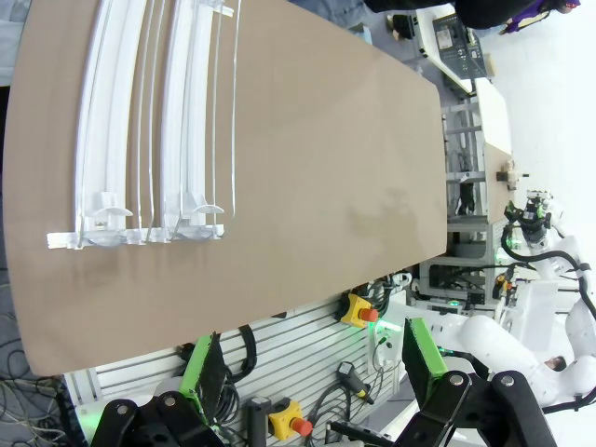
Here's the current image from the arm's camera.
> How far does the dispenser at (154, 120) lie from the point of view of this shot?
40.0 cm.
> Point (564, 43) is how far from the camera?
293.0 cm.
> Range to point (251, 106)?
51.6 cm.
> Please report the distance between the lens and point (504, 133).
281.3 cm.
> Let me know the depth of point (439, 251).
108.8 cm.
